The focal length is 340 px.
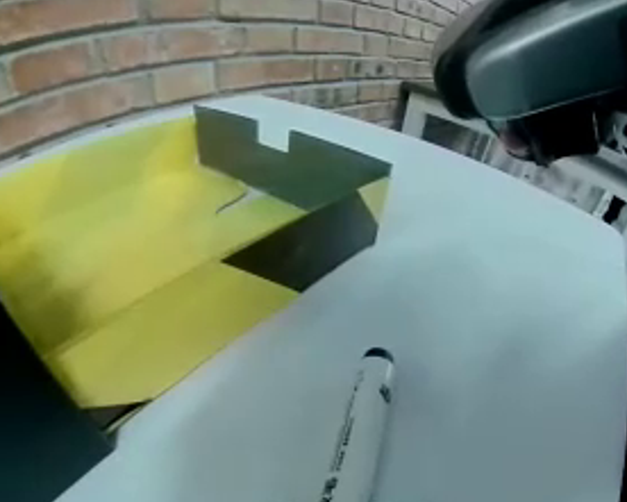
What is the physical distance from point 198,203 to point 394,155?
233 mm

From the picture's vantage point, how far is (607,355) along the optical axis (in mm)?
159

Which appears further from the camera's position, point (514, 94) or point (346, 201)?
point (346, 201)

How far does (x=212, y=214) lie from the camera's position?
239mm

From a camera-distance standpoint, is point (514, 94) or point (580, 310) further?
point (580, 310)

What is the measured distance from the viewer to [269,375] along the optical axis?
13.7 cm

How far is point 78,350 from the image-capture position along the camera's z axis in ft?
0.29

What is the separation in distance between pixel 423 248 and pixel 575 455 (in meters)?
0.16

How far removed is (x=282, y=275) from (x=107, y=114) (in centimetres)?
42.9

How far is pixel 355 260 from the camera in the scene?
8.34 inches

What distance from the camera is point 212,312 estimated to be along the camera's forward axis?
133mm

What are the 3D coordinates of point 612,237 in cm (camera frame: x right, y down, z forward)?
(31.5, -3.3, 30.2)

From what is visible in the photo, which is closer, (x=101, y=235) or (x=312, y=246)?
(x=312, y=246)

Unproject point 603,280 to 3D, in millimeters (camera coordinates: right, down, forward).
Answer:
(232, 11, 227)

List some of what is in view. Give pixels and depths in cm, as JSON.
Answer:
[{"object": "pen", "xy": [346, 478], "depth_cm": 9.2}]

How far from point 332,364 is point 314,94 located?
717 millimetres

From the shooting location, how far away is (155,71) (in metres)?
0.47

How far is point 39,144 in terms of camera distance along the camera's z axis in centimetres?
37.3
